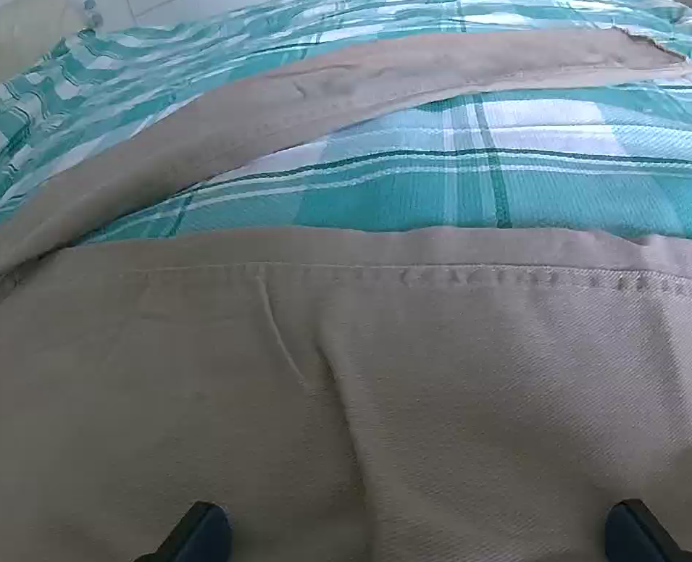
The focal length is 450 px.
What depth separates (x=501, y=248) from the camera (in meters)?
0.15

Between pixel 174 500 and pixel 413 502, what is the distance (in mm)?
73

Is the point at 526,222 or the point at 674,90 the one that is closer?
the point at 526,222

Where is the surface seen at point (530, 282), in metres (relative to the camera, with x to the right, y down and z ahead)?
(0.060, -0.001, 0.140)

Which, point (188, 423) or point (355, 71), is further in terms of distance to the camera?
point (355, 71)

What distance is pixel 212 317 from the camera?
0.17 m

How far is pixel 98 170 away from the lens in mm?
394

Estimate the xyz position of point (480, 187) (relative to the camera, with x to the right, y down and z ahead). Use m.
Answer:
(0.061, -0.046, 0.199)

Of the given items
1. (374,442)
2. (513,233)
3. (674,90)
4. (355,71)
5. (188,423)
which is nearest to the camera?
(374,442)

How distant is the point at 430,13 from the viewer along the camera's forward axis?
0.56m

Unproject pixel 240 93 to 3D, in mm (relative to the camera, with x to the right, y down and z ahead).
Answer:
(-110, -193, 417)

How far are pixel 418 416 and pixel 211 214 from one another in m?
0.18

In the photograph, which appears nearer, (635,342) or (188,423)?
(635,342)

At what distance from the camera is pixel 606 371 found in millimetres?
110

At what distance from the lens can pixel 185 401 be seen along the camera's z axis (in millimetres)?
143

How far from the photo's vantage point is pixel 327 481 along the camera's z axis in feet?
0.36

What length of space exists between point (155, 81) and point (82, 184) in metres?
0.42

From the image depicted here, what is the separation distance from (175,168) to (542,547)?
11.64 inches

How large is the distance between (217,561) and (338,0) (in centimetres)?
106.6

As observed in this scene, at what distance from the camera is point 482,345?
0.13 metres

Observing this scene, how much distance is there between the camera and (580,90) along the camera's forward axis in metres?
0.28

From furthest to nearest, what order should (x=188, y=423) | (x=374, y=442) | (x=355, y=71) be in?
(x=355, y=71) > (x=188, y=423) > (x=374, y=442)

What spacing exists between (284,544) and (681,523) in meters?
0.10
